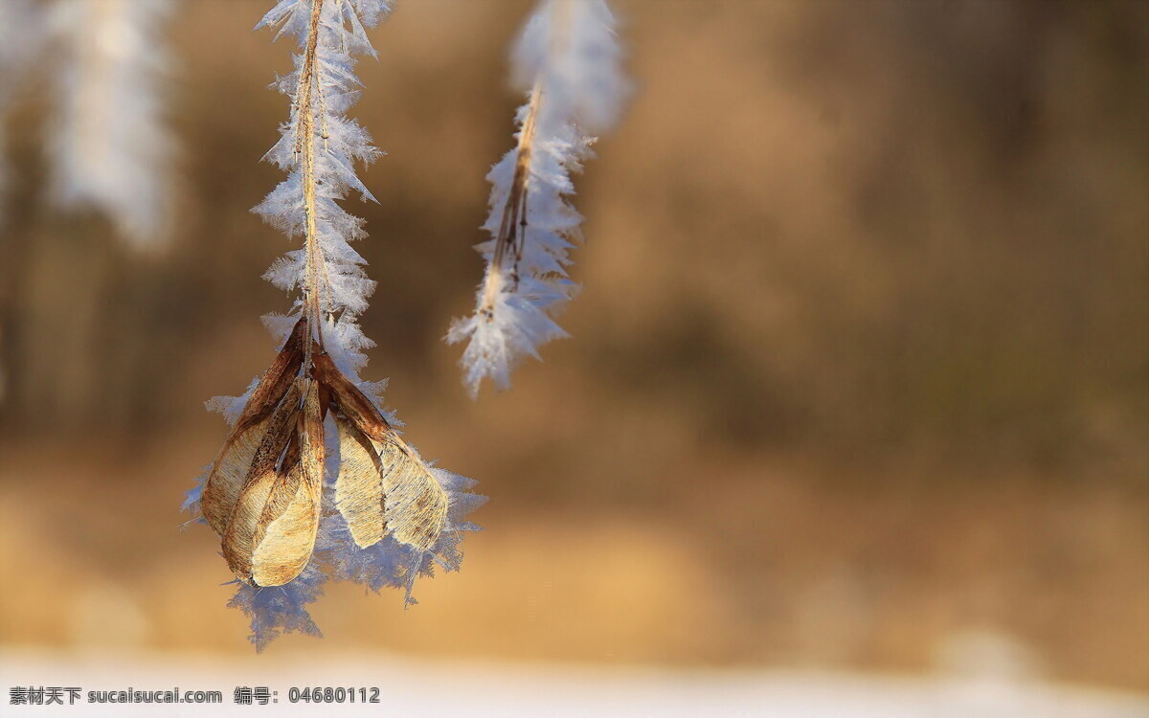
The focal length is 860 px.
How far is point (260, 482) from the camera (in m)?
0.110
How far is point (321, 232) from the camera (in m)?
0.115
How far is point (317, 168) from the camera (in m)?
0.115
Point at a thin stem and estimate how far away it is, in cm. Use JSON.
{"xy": [513, 207], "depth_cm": 11.0}
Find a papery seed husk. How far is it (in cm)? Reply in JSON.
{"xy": [248, 435], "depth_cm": 11.3}
